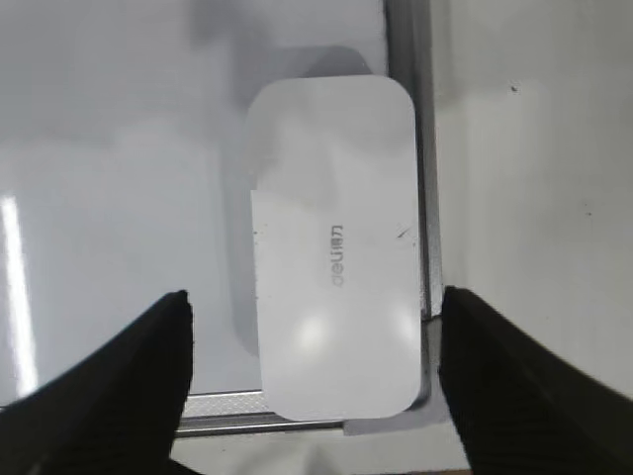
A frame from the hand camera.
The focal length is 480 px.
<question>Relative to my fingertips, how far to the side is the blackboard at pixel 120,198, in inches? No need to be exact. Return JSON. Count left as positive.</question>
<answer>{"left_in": 3}</answer>
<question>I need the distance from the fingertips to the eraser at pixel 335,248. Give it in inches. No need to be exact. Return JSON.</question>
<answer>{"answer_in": 2}</answer>
